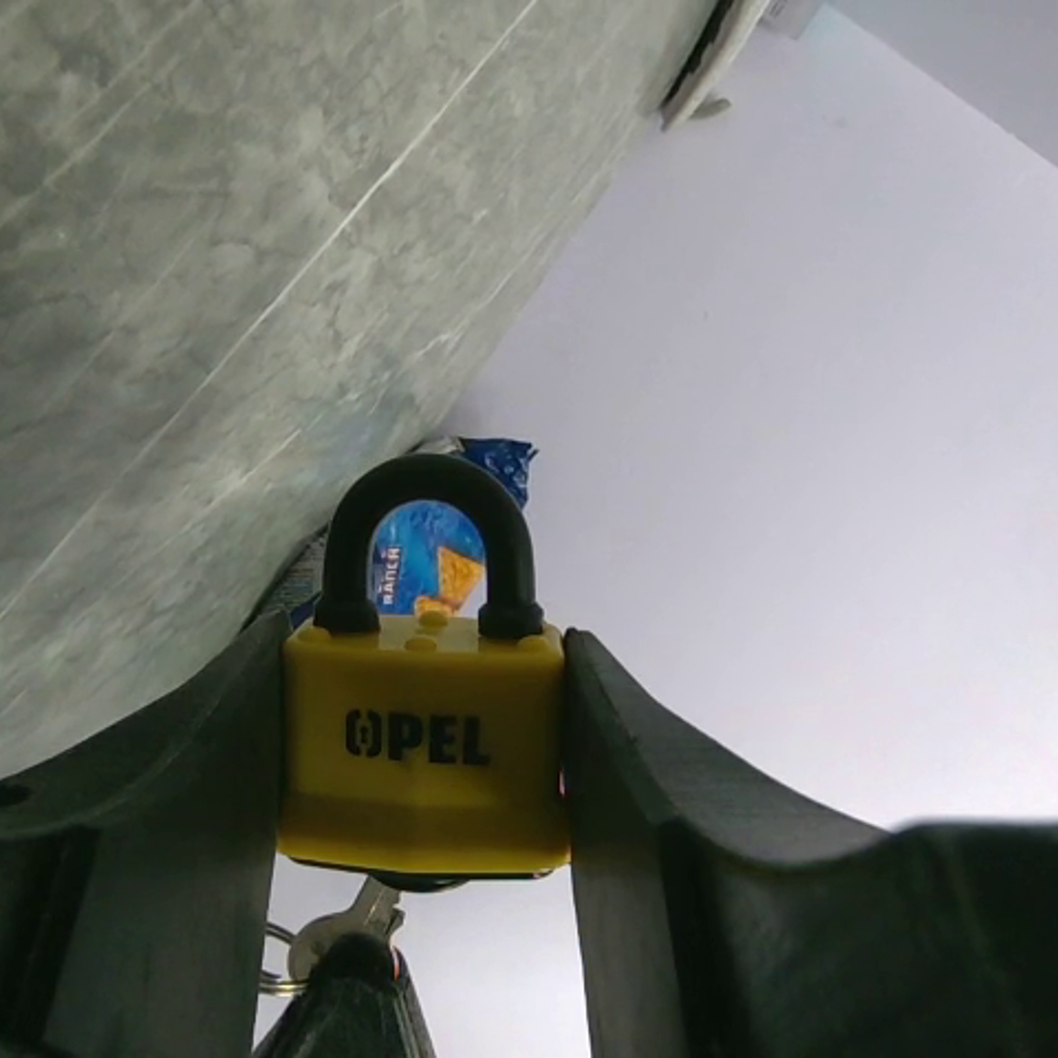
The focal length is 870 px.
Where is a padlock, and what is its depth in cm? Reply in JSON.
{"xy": [422, 717], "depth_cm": 12.7}
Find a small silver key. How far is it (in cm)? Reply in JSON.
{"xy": [373, 915], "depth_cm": 15.4}
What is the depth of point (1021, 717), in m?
0.629
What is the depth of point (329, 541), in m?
0.140
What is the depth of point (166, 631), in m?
0.263
